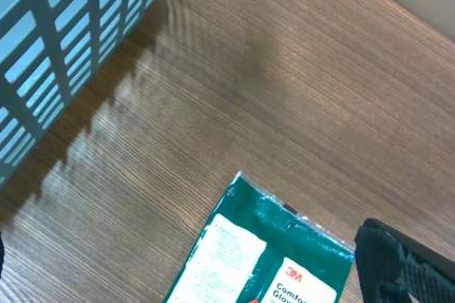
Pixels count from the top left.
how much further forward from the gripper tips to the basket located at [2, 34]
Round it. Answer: Approx. 7cm.
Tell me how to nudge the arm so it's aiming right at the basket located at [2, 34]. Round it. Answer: Left 7cm, then up 4cm.
